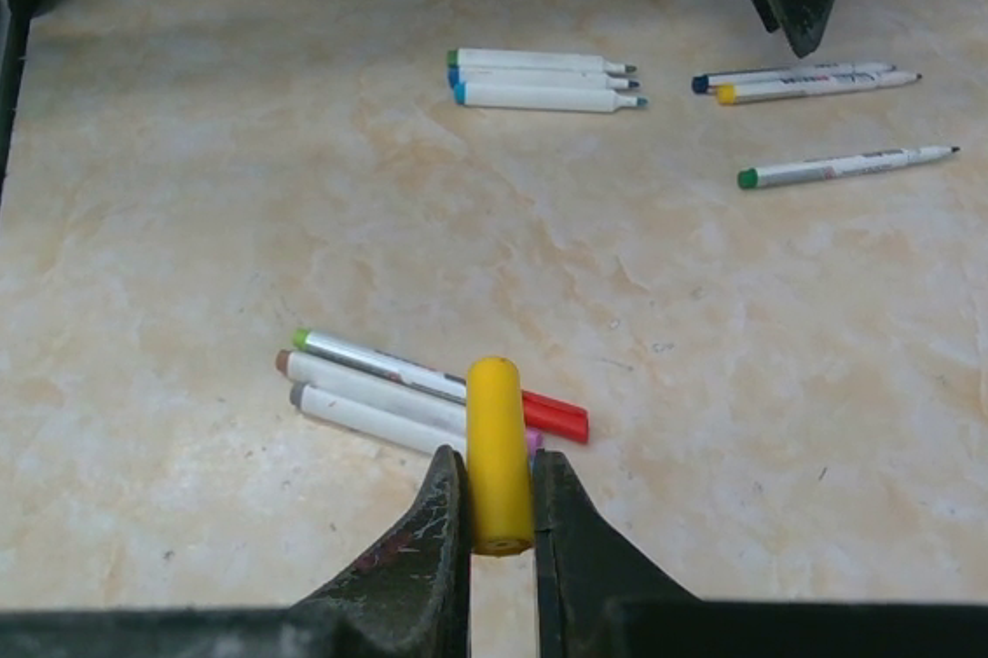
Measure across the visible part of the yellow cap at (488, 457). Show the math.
Actual size ≈ 1.1 cm
Endpoints: (466, 459), (527, 454)
Size in pixels = √((527 - 466)² + (459 - 454)²) = 61 px
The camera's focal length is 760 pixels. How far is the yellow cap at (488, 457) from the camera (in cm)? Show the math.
Depth = focal length × actual size / size in pixels = 760 × 1.1 / 61 = 13.7 cm
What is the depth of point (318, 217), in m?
0.390
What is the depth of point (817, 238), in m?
0.398
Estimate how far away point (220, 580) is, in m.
0.294
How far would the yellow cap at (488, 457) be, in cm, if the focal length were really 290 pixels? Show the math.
Depth = focal length × actual size / size in pixels = 290 × 1.1 / 61 = 5.2 cm
